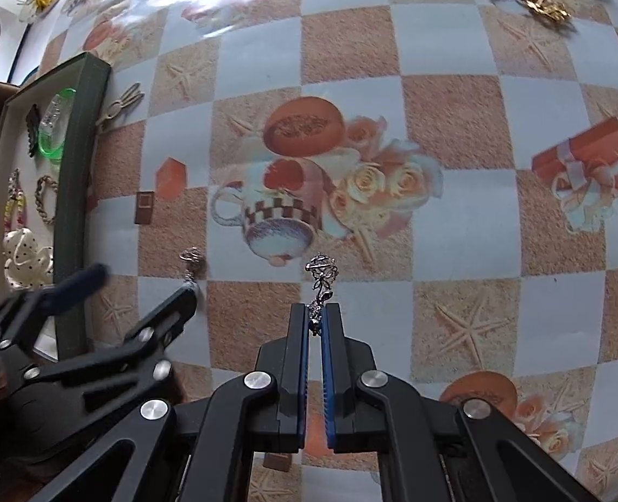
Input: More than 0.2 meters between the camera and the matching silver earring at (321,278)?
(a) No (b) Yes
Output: (a)
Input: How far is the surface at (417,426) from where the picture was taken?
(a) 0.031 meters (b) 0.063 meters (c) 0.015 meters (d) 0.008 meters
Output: (b)
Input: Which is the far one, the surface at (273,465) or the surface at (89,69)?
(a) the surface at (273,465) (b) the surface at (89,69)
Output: (b)
